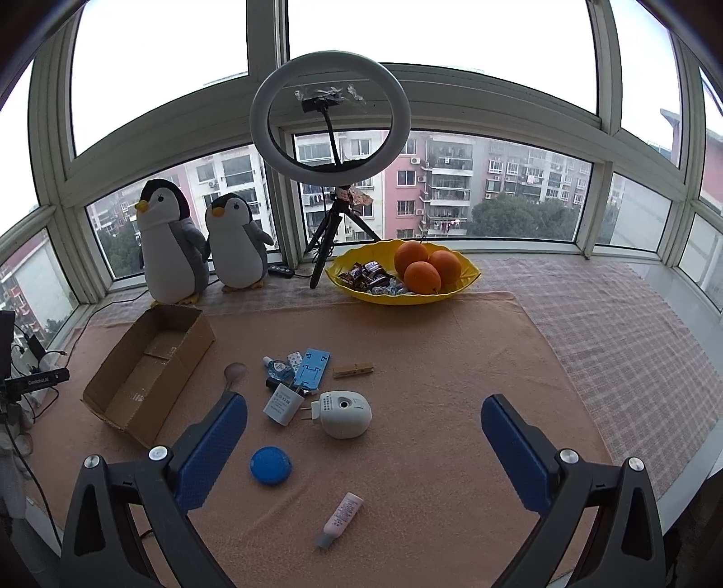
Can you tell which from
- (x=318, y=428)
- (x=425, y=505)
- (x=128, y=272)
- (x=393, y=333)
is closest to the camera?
(x=425, y=505)

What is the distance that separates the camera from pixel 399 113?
13.55 inches

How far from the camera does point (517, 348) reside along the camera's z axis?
425mm

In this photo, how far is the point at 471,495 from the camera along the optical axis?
0.839ft

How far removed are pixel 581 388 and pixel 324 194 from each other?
661 mm

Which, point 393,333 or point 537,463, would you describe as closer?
point 537,463

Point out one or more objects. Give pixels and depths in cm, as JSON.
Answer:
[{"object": "yellow bowl", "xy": [470, 274], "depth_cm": 54.2}]

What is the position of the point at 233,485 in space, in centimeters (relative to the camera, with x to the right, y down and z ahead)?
(-16.0, 21.2, 27.1)

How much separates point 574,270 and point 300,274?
0.75 meters

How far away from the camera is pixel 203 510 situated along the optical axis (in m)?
0.24

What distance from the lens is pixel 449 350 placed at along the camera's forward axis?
43.3 cm

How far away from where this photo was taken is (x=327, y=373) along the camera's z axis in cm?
41.2

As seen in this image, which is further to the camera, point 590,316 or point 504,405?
point 590,316

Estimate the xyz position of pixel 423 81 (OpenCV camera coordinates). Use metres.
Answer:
(0.117, -0.454, 0.395)

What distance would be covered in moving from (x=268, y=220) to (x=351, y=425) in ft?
1.72

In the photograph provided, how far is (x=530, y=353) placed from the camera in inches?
16.24

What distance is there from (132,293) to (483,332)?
937 mm

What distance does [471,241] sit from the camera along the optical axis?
70.8cm
